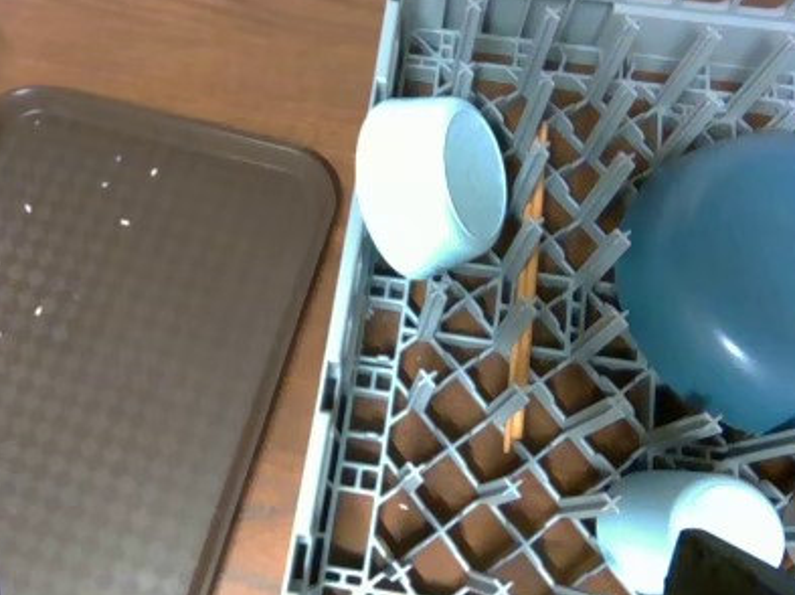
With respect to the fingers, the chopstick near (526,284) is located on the right.
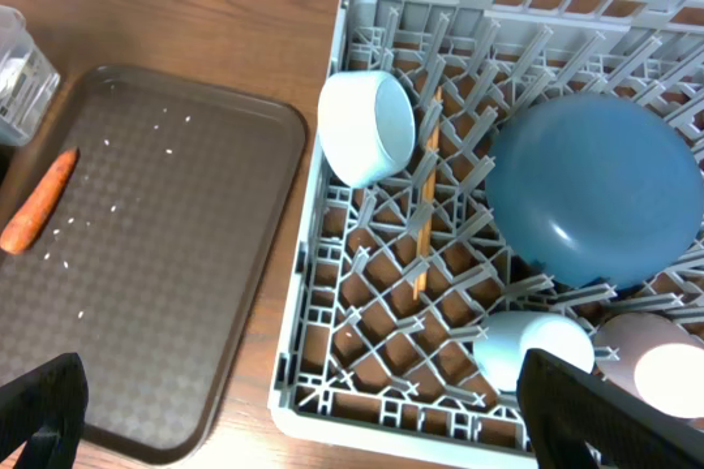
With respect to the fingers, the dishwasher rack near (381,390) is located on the right.
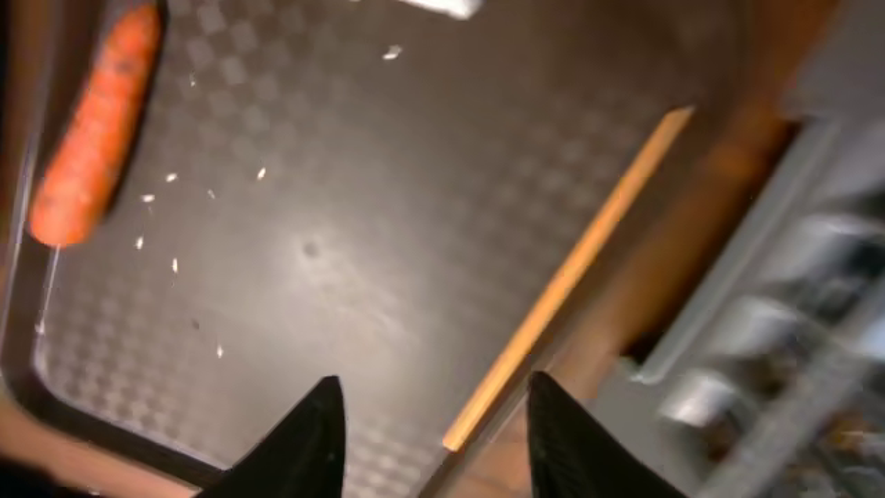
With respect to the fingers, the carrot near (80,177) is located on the left.
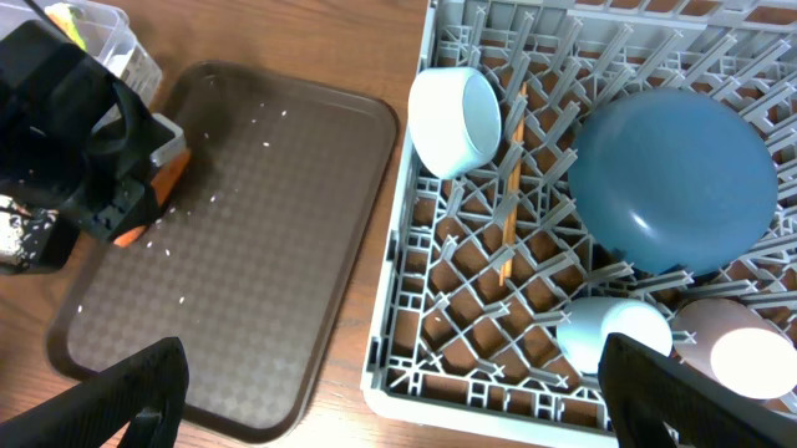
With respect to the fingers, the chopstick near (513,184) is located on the right.
